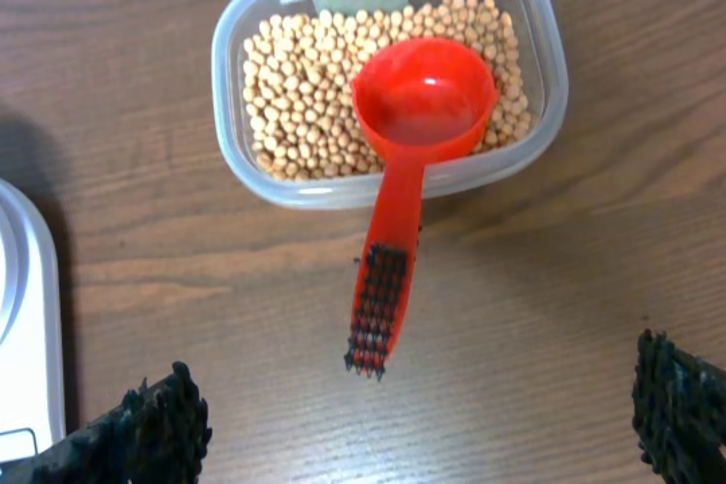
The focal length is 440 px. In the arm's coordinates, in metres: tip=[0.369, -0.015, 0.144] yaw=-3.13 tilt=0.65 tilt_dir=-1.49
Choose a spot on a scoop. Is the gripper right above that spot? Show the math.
Scoop: pixel (424, 89)
Spot straight below the gripper: (418, 362)
Error right in the picture ≈ 0.005 m
Error up in the picture ≈ 0.135 m
Picture right, in the arm's axes = (cos(yaw), sin(yaw)) = (cos(-3.13), sin(-3.13)) = (-1.000, -0.012)
Picture up, in the arm's axes = (-sin(yaw), cos(yaw)) = (0.012, -1.000)
Move = error right × picture right + error up × picture up = 0.005 × (-1.000, -0.012) + 0.135 × (0.012, -1.000) = (-0.003, -0.135) m
Target = tip + move = (0.369, -0.015) + (-0.003, -0.135) = (0.366, -0.150) m
Length of the move = √((-0.003)² + (-0.135)²) = 0.135 m
Lined up (within 0.02 m)? 0.135 ≥ 0.02, so no
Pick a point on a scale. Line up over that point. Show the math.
Scale: pixel (20, 370)
Spot straight below the gripper: (418, 362)
Error right in the picture ≈ -0.217 m
Error up in the picture ≈ -0.005 m
Picture right, in the arm's axes = (cos(yaw), sin(yaw)) = (cos(-3.13), sin(-3.13)) = (-1.000, -0.012)
Picture up, in the arm's axes = (-sin(yaw), cos(yaw)) = (0.012, -1.000)
Move = error right × picture right + error up × picture up = -0.217 × (-1.000, -0.012) + (-0.005) × (0.012, -1.000) = (0.217, 0.008) m
Target = tip + move = (0.369, -0.015) + (0.217, 0.008) = (0.586, -0.007) m
Length of the move = √(0.217² + 0.008²) = 0.217 m
Lined up already (within 0.02 m)? 0.217 ≥ 0.02, so no
